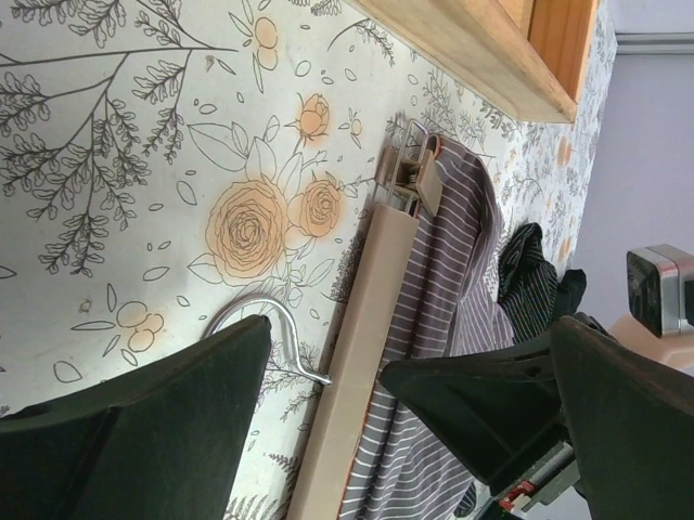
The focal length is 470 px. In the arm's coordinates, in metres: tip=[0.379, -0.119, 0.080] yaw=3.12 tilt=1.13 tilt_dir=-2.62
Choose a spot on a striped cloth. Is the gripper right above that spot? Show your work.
Striped cloth: pixel (410, 481)
Where the gripper would land: (245, 279)
Error right in the image ~ 0.099 m
Error up in the image ~ -0.190 m
Image right, in the arm's axes = (cos(yaw), sin(yaw)) = (cos(3.12), sin(3.12)) = (-1.000, 0.022)
Image up, in the arm's axes = (-sin(yaw), cos(yaw)) = (-0.022, -1.000)
Move = error right * image right + error up * image up = 0.099 * (-1.000, 0.022) + (-0.190) * (-0.022, -1.000) = (-0.095, 0.192) m
Target = tip + move = (0.379, -0.119) + (-0.095, 0.192) = (0.284, 0.073) m
Distance to move = sqrt((-0.095)**2 + 0.192**2) = 0.214 m
Lined up (within 0.02 m)? 0.214 >= 0.02, so no
